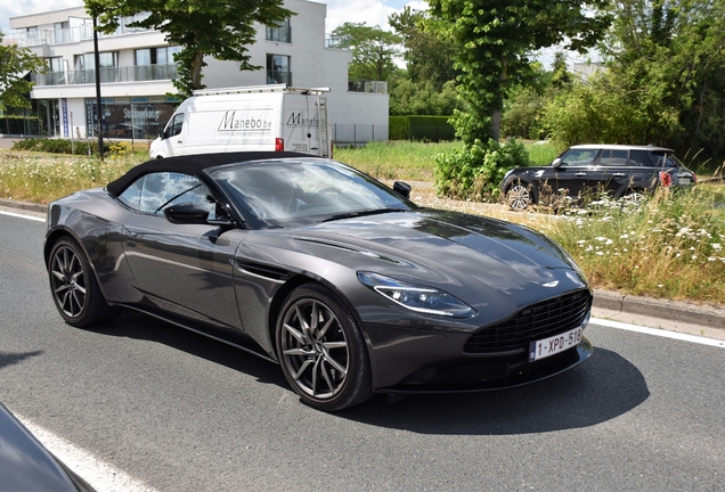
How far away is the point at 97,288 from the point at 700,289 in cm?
512

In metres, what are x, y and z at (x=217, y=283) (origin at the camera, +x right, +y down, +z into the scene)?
(-0.92, 0.24, 4.64)

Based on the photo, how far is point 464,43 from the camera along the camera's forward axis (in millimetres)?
16250

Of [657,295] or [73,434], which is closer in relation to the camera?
[73,434]

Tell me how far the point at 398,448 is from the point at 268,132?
16768 mm

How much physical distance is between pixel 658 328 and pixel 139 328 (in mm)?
4235

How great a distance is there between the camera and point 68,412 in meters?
4.20

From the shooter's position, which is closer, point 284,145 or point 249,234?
point 249,234

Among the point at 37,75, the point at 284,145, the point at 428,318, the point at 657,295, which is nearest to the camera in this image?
the point at 428,318

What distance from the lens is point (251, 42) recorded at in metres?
27.6

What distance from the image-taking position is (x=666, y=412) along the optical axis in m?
4.18

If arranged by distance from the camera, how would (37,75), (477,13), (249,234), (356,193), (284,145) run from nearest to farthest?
1. (249,234)
2. (356,193)
3. (477,13)
4. (284,145)
5. (37,75)

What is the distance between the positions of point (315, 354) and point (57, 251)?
3.03 m

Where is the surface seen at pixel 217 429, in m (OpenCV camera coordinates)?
(-0.78, 0.99, 3.94)

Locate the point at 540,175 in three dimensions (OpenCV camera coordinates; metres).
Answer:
(3.68, -1.44, 15.04)

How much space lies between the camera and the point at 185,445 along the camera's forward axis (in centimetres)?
373

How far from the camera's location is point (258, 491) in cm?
325

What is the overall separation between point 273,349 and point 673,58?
24.8 meters

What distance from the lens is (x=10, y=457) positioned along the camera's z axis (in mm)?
1812

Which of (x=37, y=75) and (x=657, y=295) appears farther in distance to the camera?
(x=37, y=75)

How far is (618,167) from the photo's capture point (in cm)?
1438

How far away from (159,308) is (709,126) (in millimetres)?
25304

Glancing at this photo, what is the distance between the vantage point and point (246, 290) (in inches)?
175
